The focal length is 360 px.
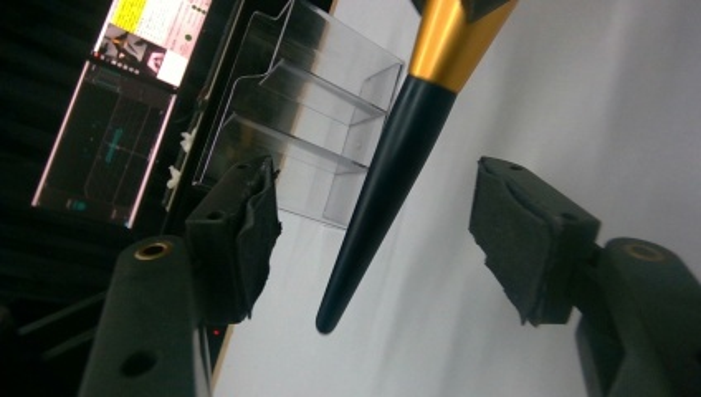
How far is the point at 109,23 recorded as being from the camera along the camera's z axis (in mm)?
1466

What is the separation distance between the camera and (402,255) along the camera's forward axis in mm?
191

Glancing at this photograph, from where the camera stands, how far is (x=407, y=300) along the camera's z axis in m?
0.18

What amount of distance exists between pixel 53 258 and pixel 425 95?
188.0cm

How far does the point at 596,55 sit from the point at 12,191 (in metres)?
1.90

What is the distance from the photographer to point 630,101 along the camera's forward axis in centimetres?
11.4

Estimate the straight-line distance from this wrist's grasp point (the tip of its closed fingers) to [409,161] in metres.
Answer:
0.02

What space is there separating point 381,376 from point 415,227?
0.250 feet

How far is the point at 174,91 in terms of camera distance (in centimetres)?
156.2

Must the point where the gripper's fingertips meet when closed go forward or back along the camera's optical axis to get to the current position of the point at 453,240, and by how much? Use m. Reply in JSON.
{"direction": "forward", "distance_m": 0.055}

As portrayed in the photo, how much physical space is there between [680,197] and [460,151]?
9.1cm

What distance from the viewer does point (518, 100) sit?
0.15 metres

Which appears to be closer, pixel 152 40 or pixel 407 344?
pixel 407 344

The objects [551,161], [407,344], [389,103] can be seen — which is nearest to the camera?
[551,161]

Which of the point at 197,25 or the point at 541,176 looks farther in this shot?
the point at 197,25

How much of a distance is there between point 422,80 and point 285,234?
28.8cm

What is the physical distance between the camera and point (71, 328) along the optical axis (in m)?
0.07

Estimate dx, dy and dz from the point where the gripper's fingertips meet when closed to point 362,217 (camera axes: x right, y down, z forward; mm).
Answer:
(-1, 11, 7)

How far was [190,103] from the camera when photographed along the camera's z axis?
159.4cm

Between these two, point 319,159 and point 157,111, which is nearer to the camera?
point 319,159

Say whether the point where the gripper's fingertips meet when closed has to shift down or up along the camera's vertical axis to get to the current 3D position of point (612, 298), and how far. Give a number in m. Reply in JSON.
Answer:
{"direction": "down", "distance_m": 0.023}

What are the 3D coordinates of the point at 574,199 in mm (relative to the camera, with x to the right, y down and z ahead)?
(75, 0, 120)

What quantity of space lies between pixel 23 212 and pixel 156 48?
2.794 ft

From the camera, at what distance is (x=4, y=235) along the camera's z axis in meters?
1.41

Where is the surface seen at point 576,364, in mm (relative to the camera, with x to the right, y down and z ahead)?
(66, 49, 105)

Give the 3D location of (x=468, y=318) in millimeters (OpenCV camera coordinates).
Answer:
(47, 48, 142)

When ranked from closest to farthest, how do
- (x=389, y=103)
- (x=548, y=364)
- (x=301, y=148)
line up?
(x=548, y=364) < (x=301, y=148) < (x=389, y=103)
